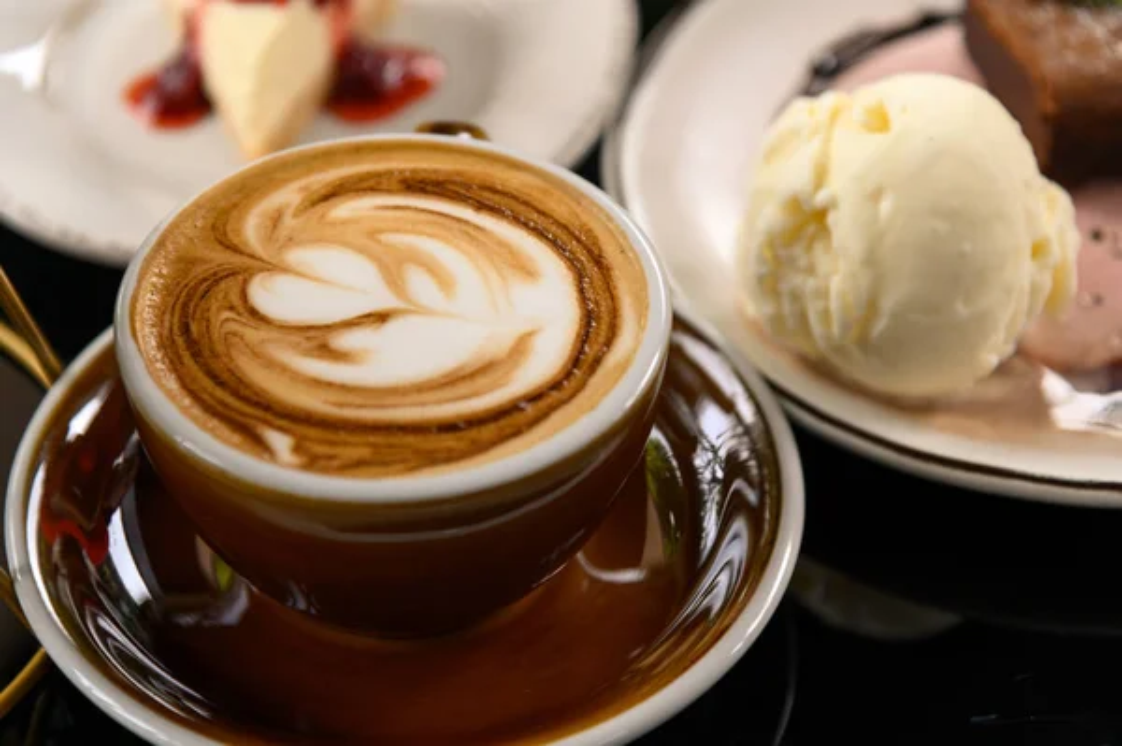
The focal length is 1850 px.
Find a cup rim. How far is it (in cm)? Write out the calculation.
Pixel: (410, 485)
Endpoints: (141, 410), (668, 339)
Size in pixels = sqrt((668 - 141)^2 + (410 - 339)^2) = 532 px
True size: about 8.8 cm
Depth = focal length * true size / size in pixels = 1850 * 8.8 / 532 = 30.6 cm
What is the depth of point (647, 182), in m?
0.50
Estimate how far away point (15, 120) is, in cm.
54.5
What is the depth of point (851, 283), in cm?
41.2
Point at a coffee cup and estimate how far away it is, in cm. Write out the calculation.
Pixel: (395, 373)
Endpoints: (126, 380), (664, 365)
Size in pixels = sqrt((664 - 126)^2 + (380 - 365)^2) = 538 px
True size: about 9.4 cm
Depth = focal length * true size / size in pixels = 1850 * 9.4 / 538 = 32.3 cm
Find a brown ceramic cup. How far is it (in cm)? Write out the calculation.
Pixel: (406, 516)
Endpoints: (193, 520), (642, 453)
Size in pixels = sqrt((642 - 193)^2 + (520 - 453)^2) = 454 px
True size: about 7.7 cm
Depth = focal length * true size / size in pixels = 1850 * 7.7 / 454 = 31.4 cm
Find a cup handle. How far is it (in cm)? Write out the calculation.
Pixel: (453, 129)
Endpoints: (417, 126), (489, 137)
Size in pixels = sqrt((489 - 417)^2 + (137 - 126)^2) = 73 px
True size: about 1.5 cm
Depth = focal length * true size / size in pixels = 1850 * 1.5 / 73 = 38.0 cm
